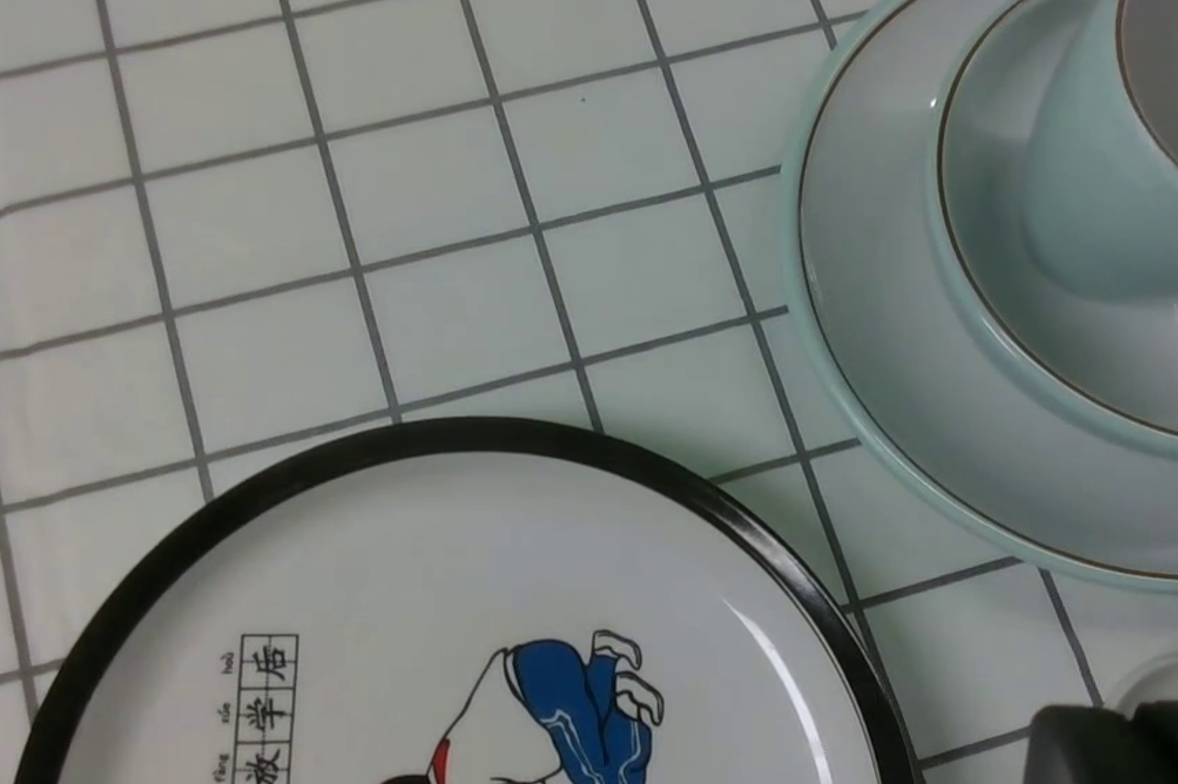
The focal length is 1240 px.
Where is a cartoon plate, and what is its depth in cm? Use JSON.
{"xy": [381, 567], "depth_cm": 28.7}
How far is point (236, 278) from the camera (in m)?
0.315
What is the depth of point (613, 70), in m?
0.341
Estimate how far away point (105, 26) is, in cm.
33.4
